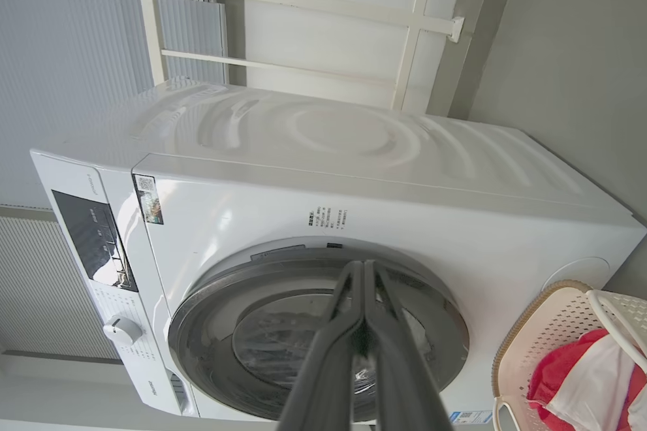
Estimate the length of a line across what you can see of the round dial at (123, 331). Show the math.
Physical size ~ 5.6 cm
Opposite edges: (111, 318), (133, 343)
Size in pixels = sqrt((133 - 111)**2 + (343 - 318)**2) = 33 px
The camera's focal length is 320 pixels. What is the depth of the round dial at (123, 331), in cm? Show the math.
Depth = focal length * physical size / size in pixels = 320 * 5.6 / 33 = 54.3 cm
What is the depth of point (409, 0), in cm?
105.4
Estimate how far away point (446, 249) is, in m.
0.44
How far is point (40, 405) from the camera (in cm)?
160.2
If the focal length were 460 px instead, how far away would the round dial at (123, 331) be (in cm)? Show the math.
Depth = focal length * physical size / size in pixels = 460 * 5.6 / 33 = 78.1 cm
